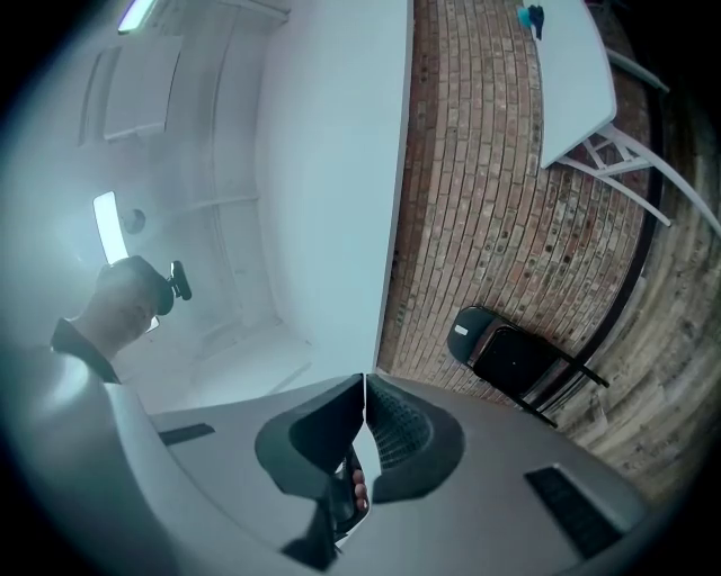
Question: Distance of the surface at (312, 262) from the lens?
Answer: Roughly 138.9 centimeters.

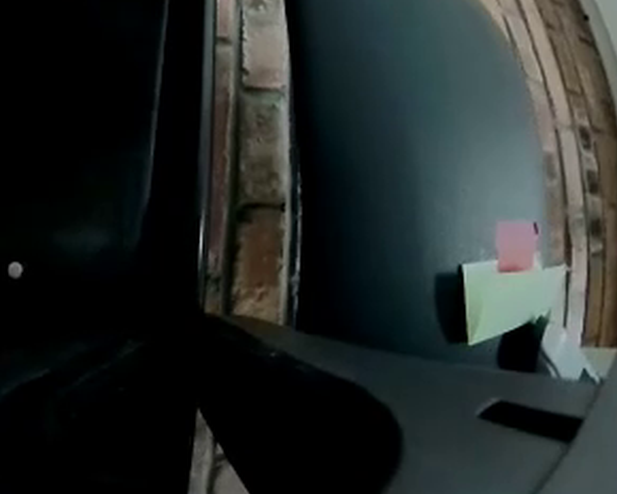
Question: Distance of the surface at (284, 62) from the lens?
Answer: Roughly 30.0 centimeters.

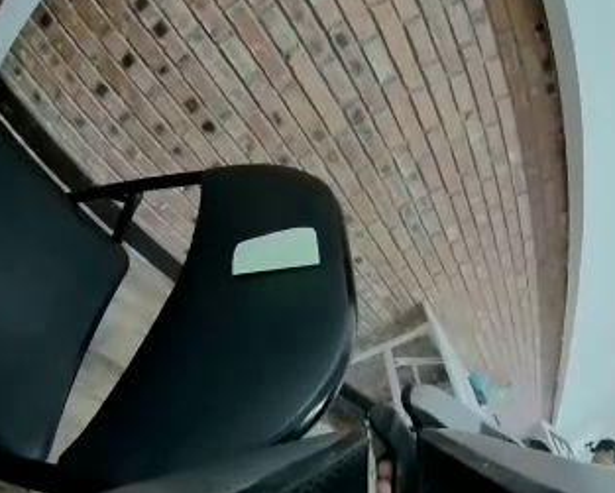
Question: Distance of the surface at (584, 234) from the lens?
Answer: Roughly 78.4 centimeters.

